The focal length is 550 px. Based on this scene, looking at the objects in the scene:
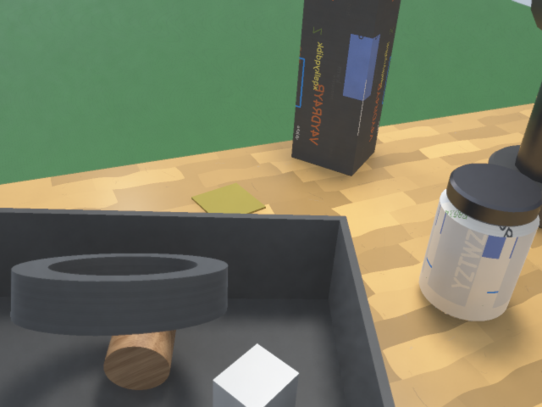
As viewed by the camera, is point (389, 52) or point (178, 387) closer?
point (178, 387)

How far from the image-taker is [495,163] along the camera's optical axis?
1.765ft

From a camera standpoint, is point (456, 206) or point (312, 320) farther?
point (312, 320)

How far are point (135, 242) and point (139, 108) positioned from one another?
2.396 m

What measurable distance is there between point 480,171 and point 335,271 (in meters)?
0.125

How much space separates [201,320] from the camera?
26.8 centimetres

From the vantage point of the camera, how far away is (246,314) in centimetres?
39.1

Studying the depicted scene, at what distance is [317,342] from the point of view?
372 millimetres

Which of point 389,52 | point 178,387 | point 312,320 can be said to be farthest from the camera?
point 389,52

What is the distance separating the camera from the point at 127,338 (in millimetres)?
319

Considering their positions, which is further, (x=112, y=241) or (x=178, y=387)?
(x=112, y=241)

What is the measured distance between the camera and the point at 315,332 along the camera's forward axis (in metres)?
0.379

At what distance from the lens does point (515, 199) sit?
1.152 ft

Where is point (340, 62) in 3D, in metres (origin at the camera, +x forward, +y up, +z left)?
(0.517, 0.134, -0.066)

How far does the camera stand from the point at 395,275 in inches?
17.29

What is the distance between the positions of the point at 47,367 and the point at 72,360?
14 millimetres

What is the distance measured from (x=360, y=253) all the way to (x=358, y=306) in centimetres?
16.0

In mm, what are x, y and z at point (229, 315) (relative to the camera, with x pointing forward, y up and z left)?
(390, -79, 29)

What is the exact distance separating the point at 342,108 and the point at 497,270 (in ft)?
0.780

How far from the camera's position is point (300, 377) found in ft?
1.135

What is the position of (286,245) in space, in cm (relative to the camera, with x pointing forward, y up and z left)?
(37.9, -2.9, -1.1)

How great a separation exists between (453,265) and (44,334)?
27.9 centimetres

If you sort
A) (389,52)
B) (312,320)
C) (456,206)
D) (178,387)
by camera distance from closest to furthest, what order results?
1. (178,387)
2. (456,206)
3. (312,320)
4. (389,52)
